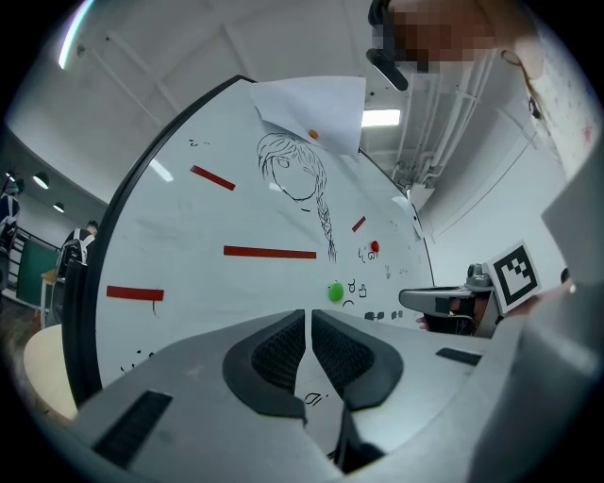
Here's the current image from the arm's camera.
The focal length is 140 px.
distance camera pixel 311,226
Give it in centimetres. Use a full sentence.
From the look of it, pixel 311,226 is 22.9 centimeters from the camera.
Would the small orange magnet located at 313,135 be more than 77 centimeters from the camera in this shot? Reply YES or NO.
NO
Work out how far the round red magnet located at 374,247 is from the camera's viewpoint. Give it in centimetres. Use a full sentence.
From where the picture was taken, the round red magnet located at 374,247 is about 32.0 centimeters away.
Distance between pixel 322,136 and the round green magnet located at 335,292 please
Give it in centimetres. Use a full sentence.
The vector from pixel 322,136 to the round green magnet located at 335,292 has a length of 39.9 centimeters.
